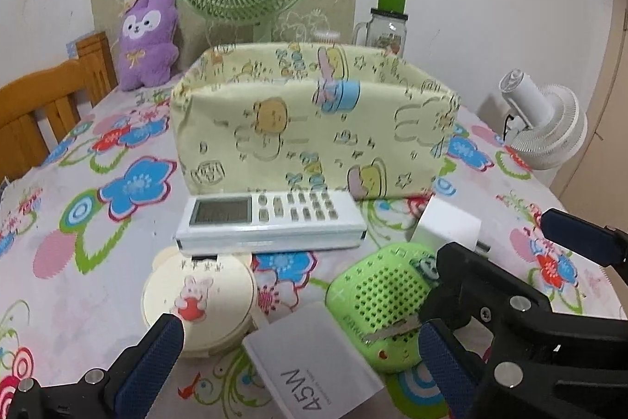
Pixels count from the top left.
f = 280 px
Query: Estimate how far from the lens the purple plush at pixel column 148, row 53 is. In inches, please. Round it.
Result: 16 inches.
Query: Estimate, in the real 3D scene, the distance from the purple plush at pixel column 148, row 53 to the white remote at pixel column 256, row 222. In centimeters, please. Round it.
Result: 48 centimeters.
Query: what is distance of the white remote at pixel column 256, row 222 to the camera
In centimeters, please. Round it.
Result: 17 centimeters.
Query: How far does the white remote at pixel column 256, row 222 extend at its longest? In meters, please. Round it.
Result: 0.12 meters.
